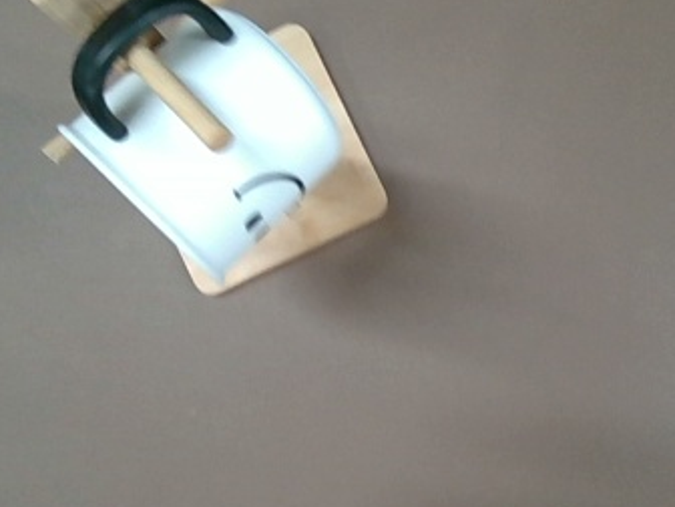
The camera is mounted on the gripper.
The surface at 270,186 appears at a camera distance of 34.0 cm.
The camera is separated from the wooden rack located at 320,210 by 60.5 cm.
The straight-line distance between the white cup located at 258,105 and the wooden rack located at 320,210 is 28.0 cm.
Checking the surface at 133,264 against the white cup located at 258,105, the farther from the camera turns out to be the surface at 133,264.
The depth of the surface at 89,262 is 63.1 cm.
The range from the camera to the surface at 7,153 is 64.7 cm.
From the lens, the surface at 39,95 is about 64.8 cm away.
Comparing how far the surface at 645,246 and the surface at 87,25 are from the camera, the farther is the surface at 645,246.
